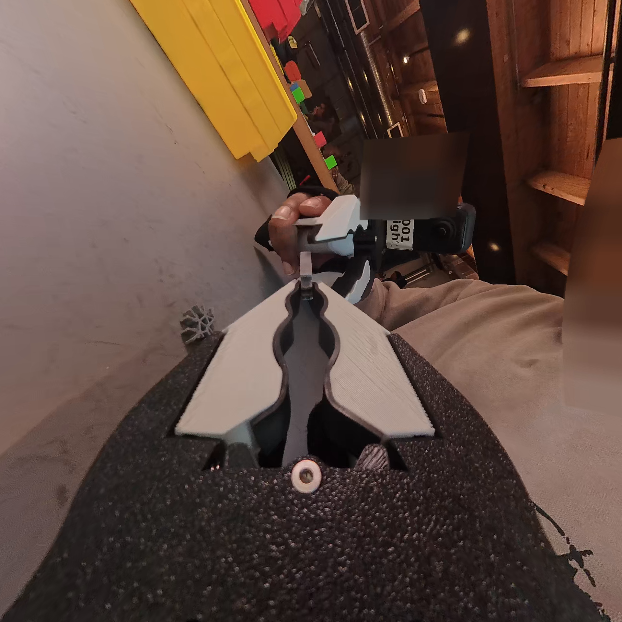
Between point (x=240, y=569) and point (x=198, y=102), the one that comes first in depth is point (x=240, y=569).
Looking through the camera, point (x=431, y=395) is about 7.4 cm away.
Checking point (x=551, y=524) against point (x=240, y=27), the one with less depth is point (x=551, y=524).
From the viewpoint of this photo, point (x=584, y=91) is 266.8 cm away.
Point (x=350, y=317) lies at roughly 10.5 cm from the camera.
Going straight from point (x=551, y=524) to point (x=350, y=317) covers 24.3 cm.
